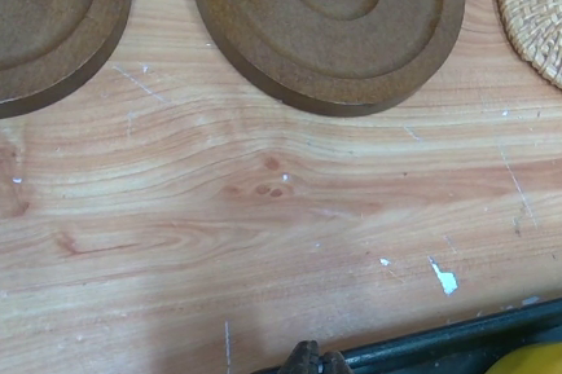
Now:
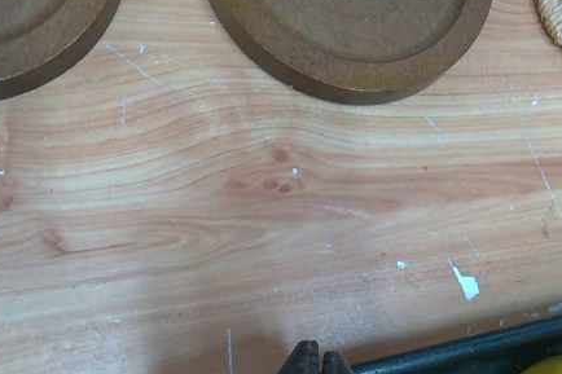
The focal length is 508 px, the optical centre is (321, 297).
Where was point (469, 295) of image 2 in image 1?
[448, 290]
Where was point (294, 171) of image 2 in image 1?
[285, 177]
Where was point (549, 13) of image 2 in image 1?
[516, 32]
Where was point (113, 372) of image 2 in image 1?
[120, 361]
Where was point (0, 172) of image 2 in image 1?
[17, 181]
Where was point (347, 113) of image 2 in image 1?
[332, 124]
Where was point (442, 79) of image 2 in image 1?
[419, 93]
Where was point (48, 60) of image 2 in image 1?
[62, 79]
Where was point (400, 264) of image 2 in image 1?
[383, 261]
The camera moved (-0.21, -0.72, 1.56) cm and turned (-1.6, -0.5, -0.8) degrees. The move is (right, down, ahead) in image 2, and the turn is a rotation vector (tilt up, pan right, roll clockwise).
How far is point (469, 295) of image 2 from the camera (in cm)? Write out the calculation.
Same point in image 1: (448, 290)
Lens distortion: small
With the camera's turn undone = (448, 290) rotated by (1.6, 0.5, 0.8) degrees = (453, 278)
Disparity in y = 278 - 295 = -17 px
Pixels from centre = 278 - 297 = -19 px
Depth = (focal length * move down - pixels from centre * move ahead) / disparity = (508 * (-0.72) - (-19) * 1.56) / (-17) = (-365.76 - (-29.64)) / (-17) = -336.12 / (-17) = 19.8 cm
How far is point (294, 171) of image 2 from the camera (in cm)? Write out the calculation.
Same point in image 1: (285, 177)
Lens distortion: small
With the camera's turn undone = (285, 177) rotated by (1.6, 0.5, 0.8) degrees = (291, 162)
Disparity in y = 162 - 171 = -9 px, too small to triangulate
Depth: about 17.6 cm
